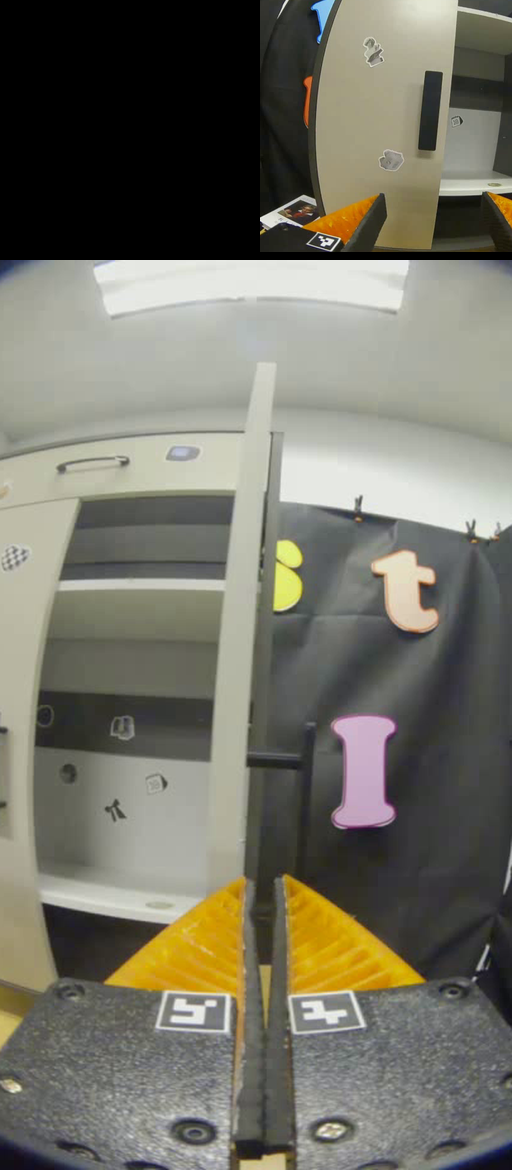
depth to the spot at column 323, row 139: 36.0 cm
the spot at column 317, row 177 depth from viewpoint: 37.3 cm
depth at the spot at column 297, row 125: 76.7 cm
